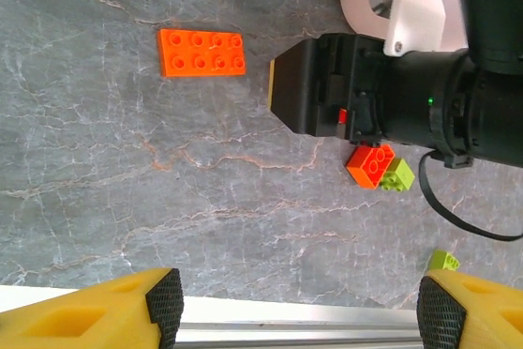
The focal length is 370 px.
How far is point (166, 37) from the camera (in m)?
0.25
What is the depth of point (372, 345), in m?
0.40
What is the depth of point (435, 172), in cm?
48.2
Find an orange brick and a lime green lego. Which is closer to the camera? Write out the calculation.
Orange brick: at (190, 53), depth: about 25.9 cm
Lime green lego: at (398, 178), depth: about 38.1 cm
Comparison: 25.9 < 38.1
Closer: orange brick
